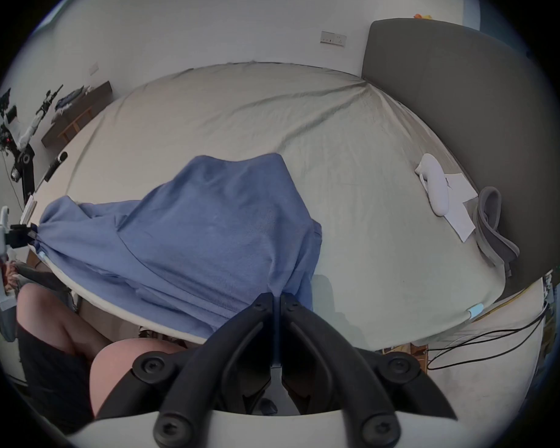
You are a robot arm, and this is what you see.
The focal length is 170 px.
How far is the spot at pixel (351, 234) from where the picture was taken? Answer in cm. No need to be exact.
19 cm.
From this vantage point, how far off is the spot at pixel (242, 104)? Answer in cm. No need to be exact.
37 cm.
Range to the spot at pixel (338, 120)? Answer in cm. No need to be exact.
34 cm.
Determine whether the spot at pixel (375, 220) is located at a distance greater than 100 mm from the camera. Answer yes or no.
Yes.
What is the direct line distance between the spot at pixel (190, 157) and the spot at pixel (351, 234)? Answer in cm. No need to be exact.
27 cm.
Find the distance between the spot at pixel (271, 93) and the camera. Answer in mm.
419 mm.
